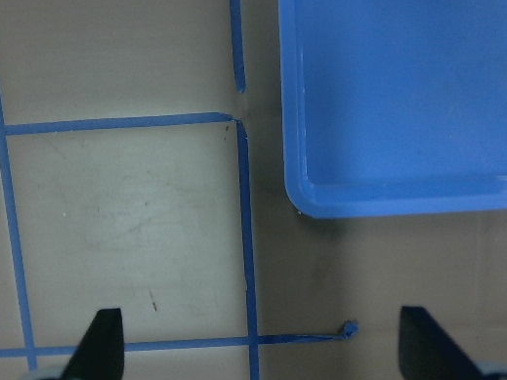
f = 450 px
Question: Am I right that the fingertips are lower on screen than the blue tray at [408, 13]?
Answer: yes

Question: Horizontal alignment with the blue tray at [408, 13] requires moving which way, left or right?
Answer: right

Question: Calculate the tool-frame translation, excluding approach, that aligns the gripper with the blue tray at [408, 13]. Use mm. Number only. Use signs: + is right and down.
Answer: [160, -158]

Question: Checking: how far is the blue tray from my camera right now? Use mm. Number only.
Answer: 431

